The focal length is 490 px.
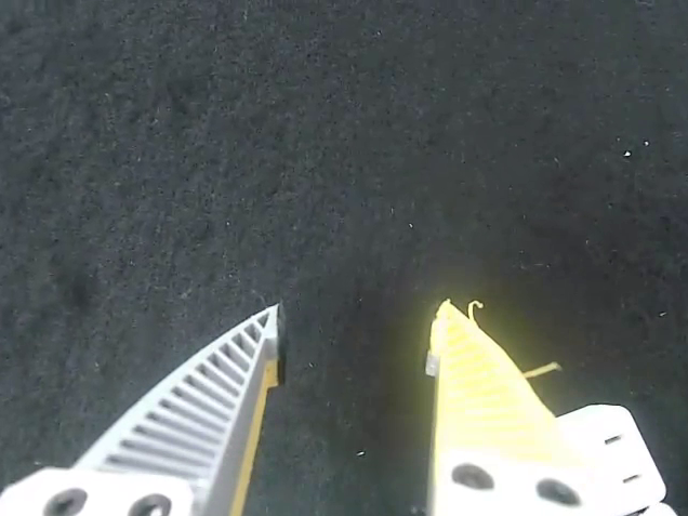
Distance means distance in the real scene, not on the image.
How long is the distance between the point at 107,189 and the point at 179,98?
47 mm

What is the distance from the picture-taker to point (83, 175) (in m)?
0.189

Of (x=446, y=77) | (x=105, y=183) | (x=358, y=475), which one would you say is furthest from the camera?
(x=446, y=77)

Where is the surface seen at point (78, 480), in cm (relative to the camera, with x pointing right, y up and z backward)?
(-3.8, -3.2, -7.0)

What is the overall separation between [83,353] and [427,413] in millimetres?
121

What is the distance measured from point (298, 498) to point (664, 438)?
12.6 centimetres

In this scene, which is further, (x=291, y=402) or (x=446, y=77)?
(x=446, y=77)

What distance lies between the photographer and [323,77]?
208 millimetres

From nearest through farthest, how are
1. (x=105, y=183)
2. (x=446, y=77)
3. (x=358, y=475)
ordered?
(x=358, y=475), (x=105, y=183), (x=446, y=77)

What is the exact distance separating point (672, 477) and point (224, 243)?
17.5cm

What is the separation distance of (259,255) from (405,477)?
9.2cm

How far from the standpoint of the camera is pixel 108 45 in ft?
0.677

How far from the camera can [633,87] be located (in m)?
0.214

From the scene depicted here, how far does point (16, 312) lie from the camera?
0.568ft

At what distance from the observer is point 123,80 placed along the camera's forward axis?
0.202 meters

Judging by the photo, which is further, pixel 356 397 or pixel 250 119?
pixel 250 119

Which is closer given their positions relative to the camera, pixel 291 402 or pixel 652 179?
pixel 291 402

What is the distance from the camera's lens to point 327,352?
17.6 cm

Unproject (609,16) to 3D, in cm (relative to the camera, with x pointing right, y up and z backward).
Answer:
(12.0, 10.9, -22.4)

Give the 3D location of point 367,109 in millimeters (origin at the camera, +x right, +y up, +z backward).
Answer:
(10, 62, -204)

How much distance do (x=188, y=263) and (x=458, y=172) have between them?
111 millimetres

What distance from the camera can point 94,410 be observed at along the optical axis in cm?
16.5

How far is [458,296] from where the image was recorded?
0.183 m
